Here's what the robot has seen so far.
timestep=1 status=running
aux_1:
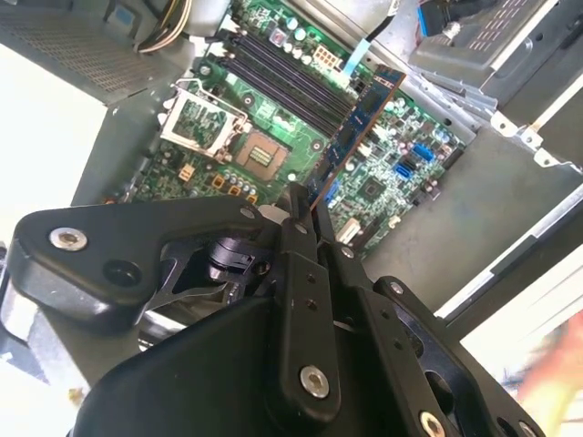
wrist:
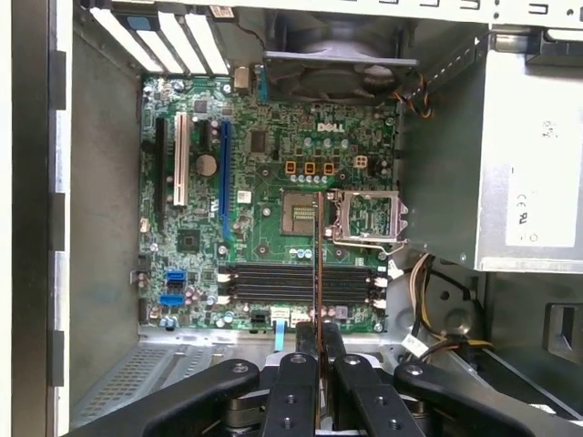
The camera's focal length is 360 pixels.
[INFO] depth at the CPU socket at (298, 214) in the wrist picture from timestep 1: 35.0 cm
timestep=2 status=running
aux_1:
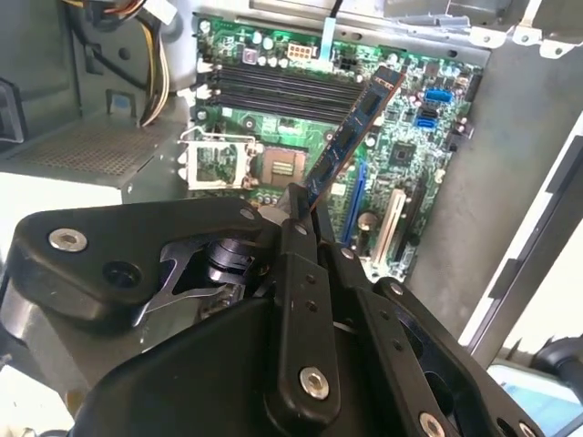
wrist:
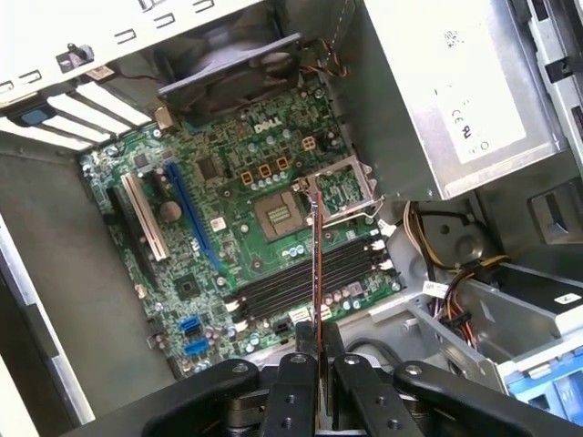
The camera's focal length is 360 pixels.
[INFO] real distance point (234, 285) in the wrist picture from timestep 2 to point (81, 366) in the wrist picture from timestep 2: 14.4 cm
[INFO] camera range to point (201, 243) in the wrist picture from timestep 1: 35.0 cm
